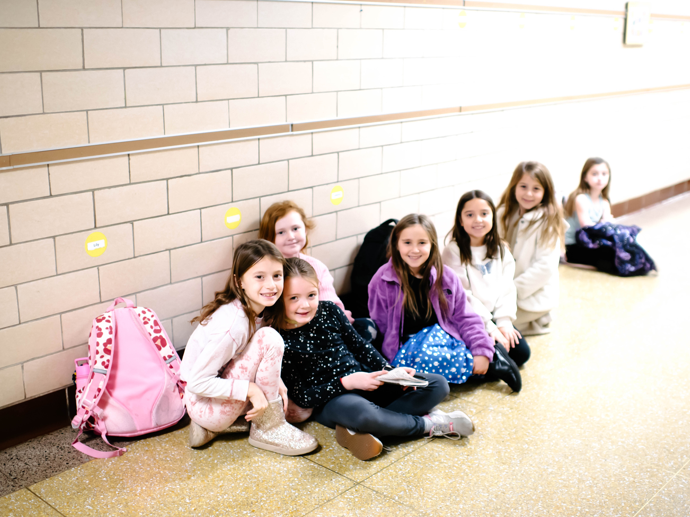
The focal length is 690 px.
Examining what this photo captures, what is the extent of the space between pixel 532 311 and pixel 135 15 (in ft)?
8.00

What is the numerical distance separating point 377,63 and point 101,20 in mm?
1564

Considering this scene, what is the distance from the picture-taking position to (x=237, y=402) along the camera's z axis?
8.63 feet

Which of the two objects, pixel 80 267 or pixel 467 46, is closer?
pixel 80 267

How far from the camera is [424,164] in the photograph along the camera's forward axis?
13.7ft

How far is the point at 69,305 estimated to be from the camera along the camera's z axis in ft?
9.00

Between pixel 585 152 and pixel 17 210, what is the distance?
175 inches

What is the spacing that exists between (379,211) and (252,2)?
1.38 m

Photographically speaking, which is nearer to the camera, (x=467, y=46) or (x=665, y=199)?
(x=467, y=46)

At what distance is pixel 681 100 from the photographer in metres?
6.90

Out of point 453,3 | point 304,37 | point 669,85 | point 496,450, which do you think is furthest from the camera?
point 669,85

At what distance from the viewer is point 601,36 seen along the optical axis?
5441 mm

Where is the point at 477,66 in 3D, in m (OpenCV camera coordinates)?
(0.84, -1.22, 4.37)

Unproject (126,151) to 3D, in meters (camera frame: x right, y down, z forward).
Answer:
(-0.86, -0.43, 2.77)

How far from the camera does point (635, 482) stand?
2424 mm

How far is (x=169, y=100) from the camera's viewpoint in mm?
2878

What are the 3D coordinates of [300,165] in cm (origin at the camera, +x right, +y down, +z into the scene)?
(-22, -47, 347)

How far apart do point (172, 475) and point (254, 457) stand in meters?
0.30

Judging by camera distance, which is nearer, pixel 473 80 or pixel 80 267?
pixel 80 267

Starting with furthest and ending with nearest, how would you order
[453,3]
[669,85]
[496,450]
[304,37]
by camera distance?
1. [669,85]
2. [453,3]
3. [304,37]
4. [496,450]

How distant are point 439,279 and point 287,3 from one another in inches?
57.2

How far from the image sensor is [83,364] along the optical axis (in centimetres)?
279

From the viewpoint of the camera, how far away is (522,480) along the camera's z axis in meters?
2.43
